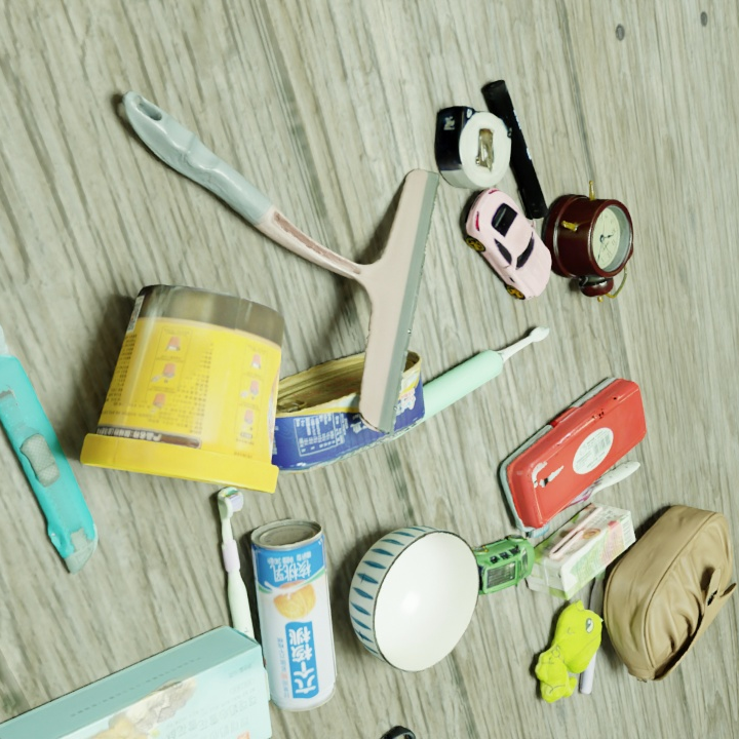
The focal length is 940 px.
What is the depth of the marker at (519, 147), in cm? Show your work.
Edge pixels: (491, 81), (540, 219)
True size parallel to the image plane ~ 13.2 cm
Size in pixels = sqrt((540 - 491)**2 + (219 - 81)**2) = 146 px
Distance = focal length * true size / size in pixels = 940 * 13.2 / 146 = 85.0 cm
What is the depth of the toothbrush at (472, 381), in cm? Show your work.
Edge pixels: (423, 405), (547, 327)
True size parallel to the image plane ~ 13.0 cm
Size in pixels = sqrt((547 - 423)**2 + (405 - 327)**2) = 146 px
Distance = focal length * true size / size in pixels = 940 * 13.0 / 146 = 83.7 cm
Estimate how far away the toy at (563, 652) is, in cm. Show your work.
Edge pixels: (574, 600), (553, 702)
True size parallel to the image plane ~ 11.0 cm
Size in pixels = sqrt((574 - 553)**2 + (702 - 600)**2) = 104 px
Distance = focal length * true size / size in pixels = 940 * 11.0 / 104 = 99.4 cm
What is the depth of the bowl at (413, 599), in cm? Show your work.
Edge pixels: (414, 526), (414, 672)
True size parallel to the image plane ~ 12.1 cm
Size in pixels = 672 - 526 = 146 px
Distance = focal length * true size / size in pixels = 940 * 12.1 / 146 = 77.9 cm
